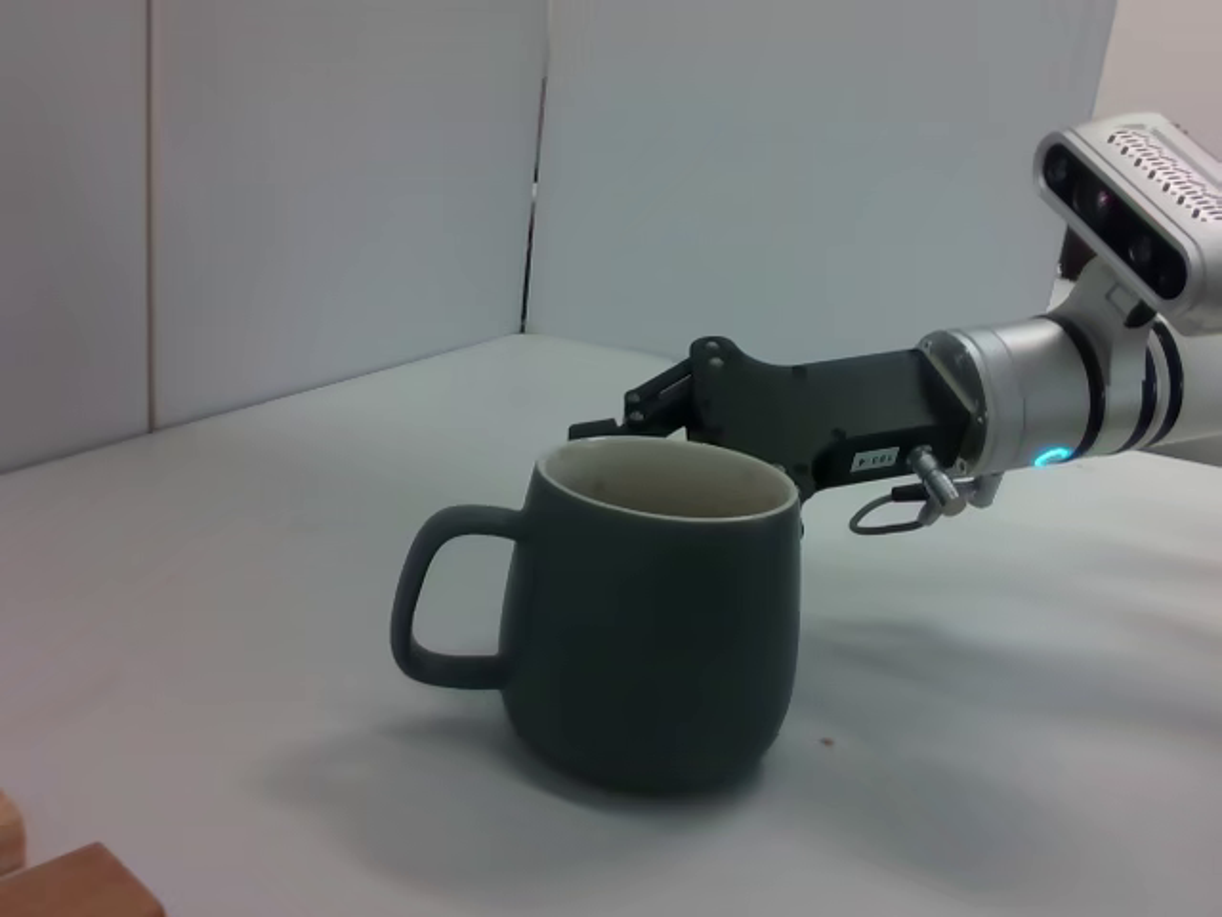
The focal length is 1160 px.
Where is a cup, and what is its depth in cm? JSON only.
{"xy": [642, 667], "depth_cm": 31.9}
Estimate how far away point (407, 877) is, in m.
0.30
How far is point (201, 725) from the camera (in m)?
0.35
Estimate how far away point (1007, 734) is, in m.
0.40
